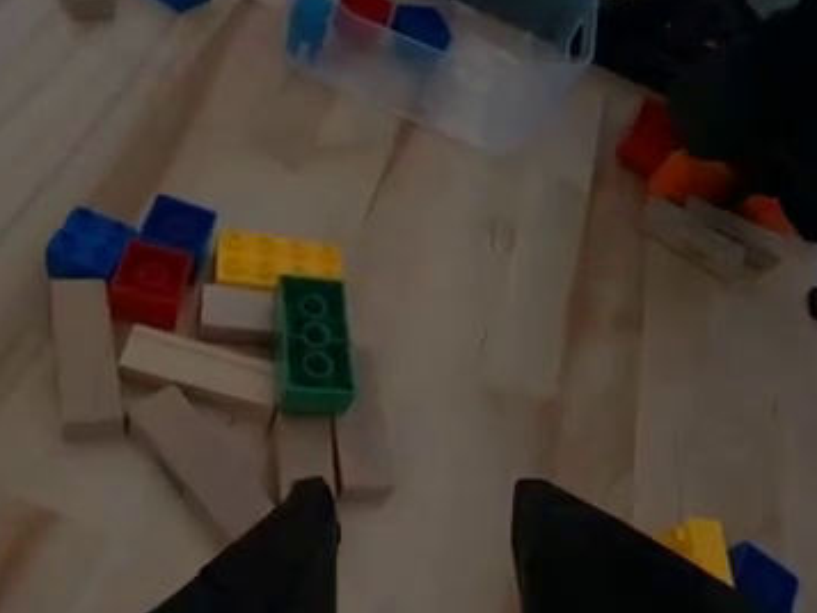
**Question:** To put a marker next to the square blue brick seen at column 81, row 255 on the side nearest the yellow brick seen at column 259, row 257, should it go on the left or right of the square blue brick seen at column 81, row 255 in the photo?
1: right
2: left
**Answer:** 1

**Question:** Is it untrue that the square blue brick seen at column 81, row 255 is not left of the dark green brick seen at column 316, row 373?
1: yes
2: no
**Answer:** 1

